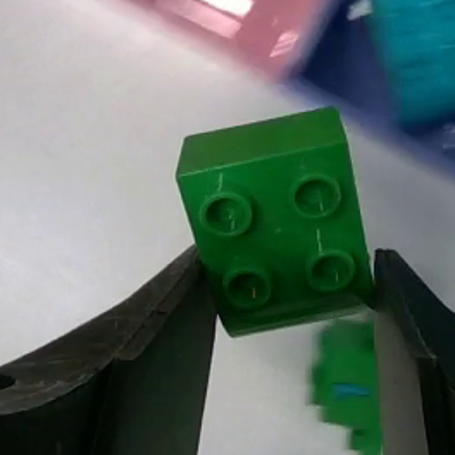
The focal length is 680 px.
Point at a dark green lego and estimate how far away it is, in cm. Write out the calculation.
Position in the image: (268, 190)
Edges: (254, 124), (295, 323)
Size in pixels = sqrt((295 - 254)**2 + (323 - 124)**2) = 203 px
Actual size ~ 4.2 cm
Distance from the camera = focal length * actual size / size in pixels = 680 * 4.2 / 203 = 14.1 cm
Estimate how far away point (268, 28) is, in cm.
26.2
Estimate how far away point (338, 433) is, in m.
0.29
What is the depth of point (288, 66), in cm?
19.7
